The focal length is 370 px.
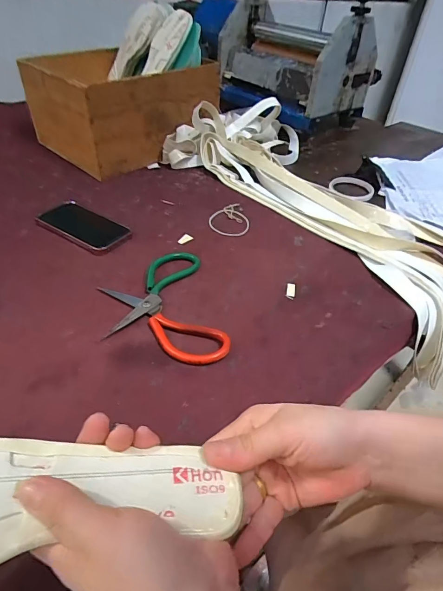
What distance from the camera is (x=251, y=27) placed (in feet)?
3.381

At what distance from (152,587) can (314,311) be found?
375 millimetres

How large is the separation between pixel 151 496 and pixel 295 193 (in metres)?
0.600

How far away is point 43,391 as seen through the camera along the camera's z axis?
1.244 feet

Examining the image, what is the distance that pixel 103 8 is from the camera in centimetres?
96.6

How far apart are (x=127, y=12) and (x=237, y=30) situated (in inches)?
11.35

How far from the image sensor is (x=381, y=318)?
49.2cm

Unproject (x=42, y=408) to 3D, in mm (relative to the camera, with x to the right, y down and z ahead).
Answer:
(-177, 112, 367)

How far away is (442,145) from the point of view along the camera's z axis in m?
0.972

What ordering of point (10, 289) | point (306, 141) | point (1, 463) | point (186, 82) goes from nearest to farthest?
1. point (1, 463)
2. point (10, 289)
3. point (186, 82)
4. point (306, 141)

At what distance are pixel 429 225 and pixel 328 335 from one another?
1.121 feet

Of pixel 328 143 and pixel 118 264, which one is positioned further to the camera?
pixel 328 143

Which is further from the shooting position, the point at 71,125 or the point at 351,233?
the point at 71,125

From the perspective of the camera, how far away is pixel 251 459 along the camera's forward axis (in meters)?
0.242

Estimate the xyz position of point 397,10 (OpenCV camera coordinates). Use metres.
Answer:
(0.971, -1.572, 2.050)

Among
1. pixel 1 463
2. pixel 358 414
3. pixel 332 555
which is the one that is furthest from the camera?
pixel 332 555

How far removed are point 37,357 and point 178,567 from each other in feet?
0.968

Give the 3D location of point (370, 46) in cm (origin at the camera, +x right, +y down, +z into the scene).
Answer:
(35.5, -59.3, 88.5)

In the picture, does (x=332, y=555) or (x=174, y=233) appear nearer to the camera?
(x=332, y=555)

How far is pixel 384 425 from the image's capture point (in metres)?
0.259

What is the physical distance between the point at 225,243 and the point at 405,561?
0.447m

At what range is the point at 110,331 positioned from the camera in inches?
17.10

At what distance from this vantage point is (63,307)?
46.6 centimetres
